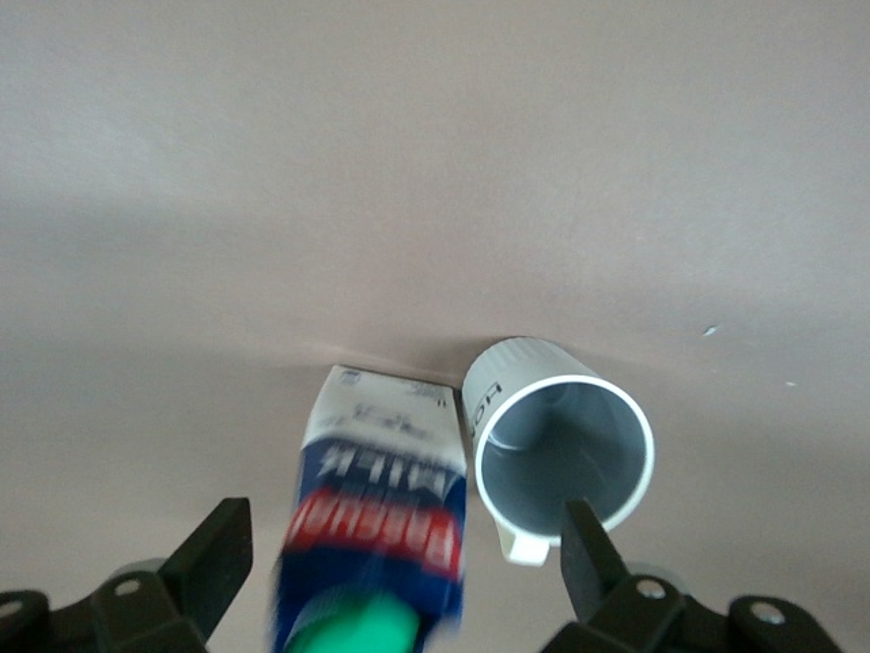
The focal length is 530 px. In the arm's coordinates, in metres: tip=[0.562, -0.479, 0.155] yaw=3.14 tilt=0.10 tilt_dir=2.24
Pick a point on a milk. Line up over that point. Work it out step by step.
Milk: pixel (374, 523)
Going straight down, the gripper lands at: (406, 455)
Offset right in the image: about -0.011 m
Offset up in the image: about -0.007 m
Image right, in the arm's axes = (cos(yaw), sin(yaw)) = (cos(3.14), sin(3.14)) = (-1.000, 0.002)
Image up, in the arm's axes = (-sin(yaw), cos(yaw)) = (-0.002, -1.000)
Move = offset right * image right + offset up * image up = -0.011 * (-1.000, 0.002) + (-0.007) * (-0.002, -1.000) = (0.011, 0.007) m
New position = tip + move = (0.562, -0.479) + (0.011, 0.007) = (0.573, -0.472) m
Distance to move = sqrt(0.011^2 + 0.007^2) = 0.013 m
Lined up already (within 0.02 m)? 0.013 < 0.02, so yes
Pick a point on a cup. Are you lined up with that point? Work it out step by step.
Cup: pixel (560, 441)
Going straight down, the gripper lands at: (406, 455)
Offset right in the image: about 0.091 m
Offset up in the image: about -0.030 m (measured in the arm's xy plane; from this camera angle, the point appears above the landing spot)
Image right, in the arm's axes = (cos(yaw), sin(yaw)) = (cos(3.14), sin(3.14)) = (-1.000, 0.002)
Image up, in the arm's axes = (-sin(yaw), cos(yaw)) = (-0.002, -1.000)
Move = offset right * image right + offset up * image up = 0.091 * (-1.000, 0.002) + (-0.030) * (-0.002, -1.000) = (-0.091, 0.030) m
New position = tip + move = (0.562, -0.479) + (-0.091, 0.030) = (0.471, -0.449) m
Distance to move = sqrt((-0.091)^2 + 0.030^2) = 0.096 m
Lined up (within 0.02 m)? 0.096 >= 0.02, so no
